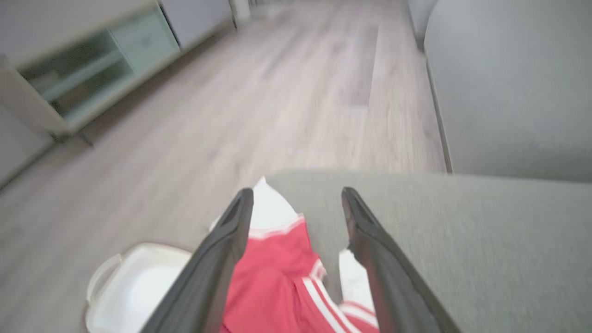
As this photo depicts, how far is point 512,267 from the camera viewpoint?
215 millimetres

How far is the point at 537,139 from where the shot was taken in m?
0.380

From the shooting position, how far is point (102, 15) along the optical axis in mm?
1266

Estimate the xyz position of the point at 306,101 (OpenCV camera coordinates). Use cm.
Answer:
(5.7, -40.3, 121.5)

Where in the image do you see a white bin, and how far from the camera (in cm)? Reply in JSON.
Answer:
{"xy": [134, 286], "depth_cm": 57.1}

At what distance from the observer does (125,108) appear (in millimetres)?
1596

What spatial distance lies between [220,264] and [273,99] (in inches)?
52.11

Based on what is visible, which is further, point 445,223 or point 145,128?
point 145,128

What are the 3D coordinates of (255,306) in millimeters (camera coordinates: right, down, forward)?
(-34, 110, 189)

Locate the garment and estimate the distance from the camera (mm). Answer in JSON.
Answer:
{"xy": [272, 278], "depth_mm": 213}

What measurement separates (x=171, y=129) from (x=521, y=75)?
4.765 ft

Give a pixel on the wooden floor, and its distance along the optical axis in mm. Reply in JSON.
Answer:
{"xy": [277, 92], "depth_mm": 1343}

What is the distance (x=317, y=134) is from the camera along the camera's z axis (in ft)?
3.345

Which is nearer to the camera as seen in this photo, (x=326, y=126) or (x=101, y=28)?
(x=326, y=126)

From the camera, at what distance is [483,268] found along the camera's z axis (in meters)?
0.221

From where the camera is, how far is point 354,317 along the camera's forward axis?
184 millimetres

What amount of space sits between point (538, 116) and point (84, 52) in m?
2.171

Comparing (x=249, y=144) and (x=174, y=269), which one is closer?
(x=174, y=269)

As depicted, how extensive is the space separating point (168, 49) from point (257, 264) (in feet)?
6.604

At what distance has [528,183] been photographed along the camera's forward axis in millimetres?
304
